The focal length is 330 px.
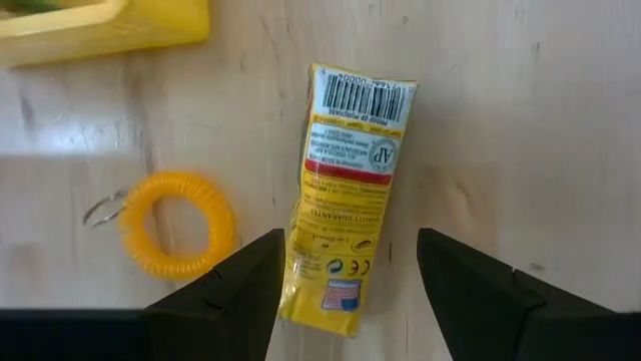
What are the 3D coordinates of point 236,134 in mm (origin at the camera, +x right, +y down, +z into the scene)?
(-36, -20, 134)

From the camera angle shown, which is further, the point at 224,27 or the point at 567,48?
the point at 224,27

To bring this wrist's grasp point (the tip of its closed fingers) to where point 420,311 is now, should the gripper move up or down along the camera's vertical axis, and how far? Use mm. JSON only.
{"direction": "down", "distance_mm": 30}

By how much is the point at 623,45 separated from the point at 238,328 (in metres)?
0.135

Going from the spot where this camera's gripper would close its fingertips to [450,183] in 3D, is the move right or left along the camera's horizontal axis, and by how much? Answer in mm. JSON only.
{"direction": "right", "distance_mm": 35}

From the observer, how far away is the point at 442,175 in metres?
0.117

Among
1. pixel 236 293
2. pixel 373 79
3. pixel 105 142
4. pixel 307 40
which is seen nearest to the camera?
pixel 236 293

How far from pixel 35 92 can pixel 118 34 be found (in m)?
0.078

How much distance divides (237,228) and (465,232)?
0.091 metres

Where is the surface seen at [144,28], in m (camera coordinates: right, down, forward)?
(-0.064, -0.055, 0.115)

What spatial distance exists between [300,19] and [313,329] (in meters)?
0.124

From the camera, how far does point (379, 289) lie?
127 millimetres

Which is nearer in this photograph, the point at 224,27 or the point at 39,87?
the point at 224,27

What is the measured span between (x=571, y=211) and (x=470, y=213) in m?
0.032

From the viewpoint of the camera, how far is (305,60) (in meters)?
0.124

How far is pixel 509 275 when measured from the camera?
72mm

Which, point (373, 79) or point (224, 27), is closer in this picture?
point (373, 79)

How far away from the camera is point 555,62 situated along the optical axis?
0.341 ft

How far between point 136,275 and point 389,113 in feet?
0.458

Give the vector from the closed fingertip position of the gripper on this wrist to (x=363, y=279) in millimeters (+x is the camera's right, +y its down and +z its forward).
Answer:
(3, 13, 0)

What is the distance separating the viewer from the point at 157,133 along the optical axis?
0.143m

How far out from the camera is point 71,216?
161mm

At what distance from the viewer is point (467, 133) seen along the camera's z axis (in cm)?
11.3

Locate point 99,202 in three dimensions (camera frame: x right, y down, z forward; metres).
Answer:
(-0.108, 0.009, 0.156)

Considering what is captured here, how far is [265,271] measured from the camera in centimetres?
8.1

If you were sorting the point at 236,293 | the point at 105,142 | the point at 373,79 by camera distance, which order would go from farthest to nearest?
the point at 105,142 > the point at 373,79 > the point at 236,293

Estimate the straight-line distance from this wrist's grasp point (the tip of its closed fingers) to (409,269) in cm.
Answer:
3.0
